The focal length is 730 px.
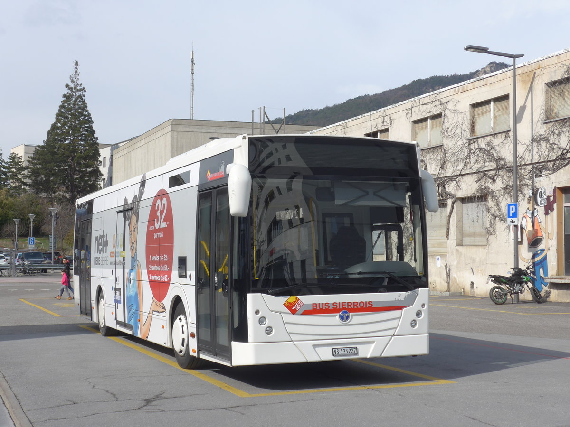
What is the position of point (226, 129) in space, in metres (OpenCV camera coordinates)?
(-4.99, -7.18, 62.41)

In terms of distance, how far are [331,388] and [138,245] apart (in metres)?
5.18

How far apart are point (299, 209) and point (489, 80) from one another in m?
20.6

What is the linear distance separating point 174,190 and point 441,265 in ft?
67.9

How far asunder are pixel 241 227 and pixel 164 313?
3145mm

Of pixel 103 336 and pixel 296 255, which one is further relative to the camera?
pixel 103 336

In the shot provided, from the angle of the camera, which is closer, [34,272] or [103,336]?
[103,336]

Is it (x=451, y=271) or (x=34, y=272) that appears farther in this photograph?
(x=34, y=272)

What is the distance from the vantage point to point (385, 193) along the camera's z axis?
29.0 ft

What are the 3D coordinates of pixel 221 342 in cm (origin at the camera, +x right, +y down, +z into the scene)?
(-76, 153, 867)

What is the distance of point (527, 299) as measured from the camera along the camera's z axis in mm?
24797

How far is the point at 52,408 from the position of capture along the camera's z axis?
298 inches

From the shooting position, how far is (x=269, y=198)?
8328 mm

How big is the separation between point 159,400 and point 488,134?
21.6 meters

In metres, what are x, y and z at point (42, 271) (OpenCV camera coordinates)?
(-19.68, 4.72, 59.50)

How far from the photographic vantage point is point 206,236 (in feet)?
30.3

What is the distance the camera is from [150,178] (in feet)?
39.4

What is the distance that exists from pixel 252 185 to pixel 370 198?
4.76 feet

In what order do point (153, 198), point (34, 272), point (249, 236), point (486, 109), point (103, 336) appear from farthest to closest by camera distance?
point (34, 272)
point (486, 109)
point (103, 336)
point (153, 198)
point (249, 236)

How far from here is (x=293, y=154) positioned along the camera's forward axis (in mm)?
8609

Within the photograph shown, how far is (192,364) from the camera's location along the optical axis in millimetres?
9969

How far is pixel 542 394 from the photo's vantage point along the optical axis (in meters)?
7.97

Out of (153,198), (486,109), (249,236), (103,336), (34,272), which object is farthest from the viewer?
(34,272)
